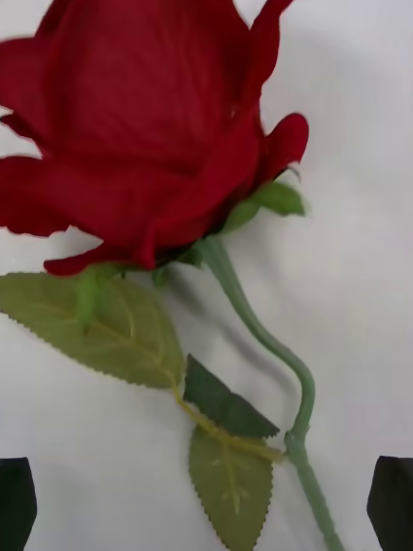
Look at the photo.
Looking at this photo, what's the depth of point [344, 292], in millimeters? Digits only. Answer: 146
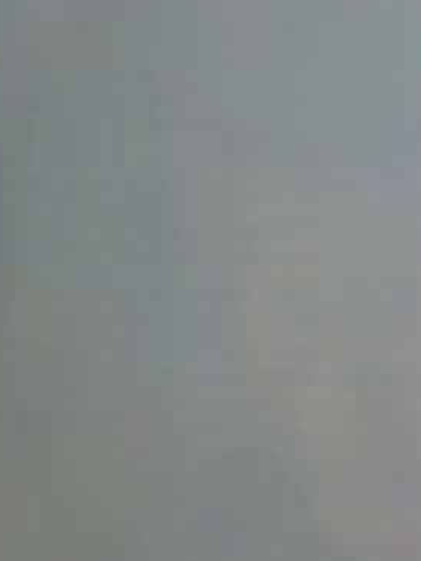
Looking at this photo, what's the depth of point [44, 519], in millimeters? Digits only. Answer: 198
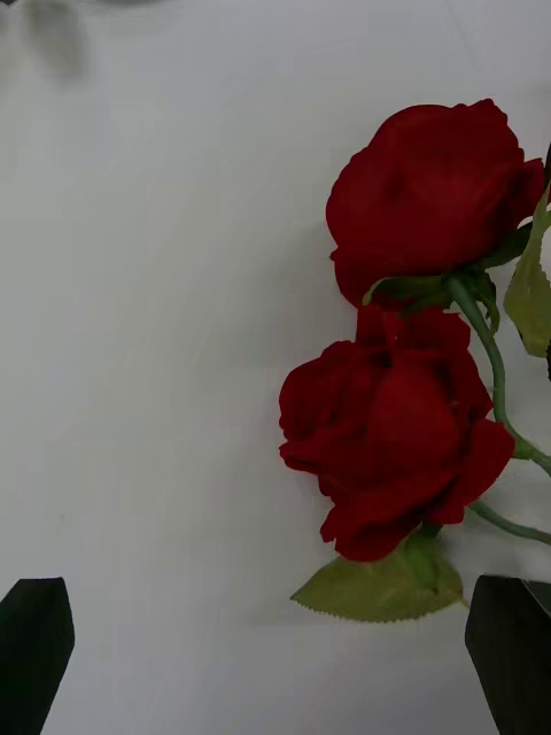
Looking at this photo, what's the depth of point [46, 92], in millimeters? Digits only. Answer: 237
